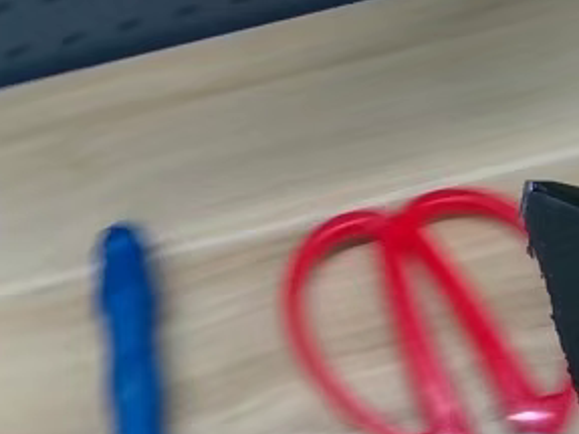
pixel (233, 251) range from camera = 280 mm
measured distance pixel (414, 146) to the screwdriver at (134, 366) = 127 mm
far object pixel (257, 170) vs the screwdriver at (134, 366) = pixel (257, 170)
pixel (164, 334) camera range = 265 mm
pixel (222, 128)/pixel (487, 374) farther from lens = pixel (222, 128)
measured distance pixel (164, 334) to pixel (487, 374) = 101 mm
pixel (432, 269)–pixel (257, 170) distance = 74 mm
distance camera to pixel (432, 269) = 265 mm
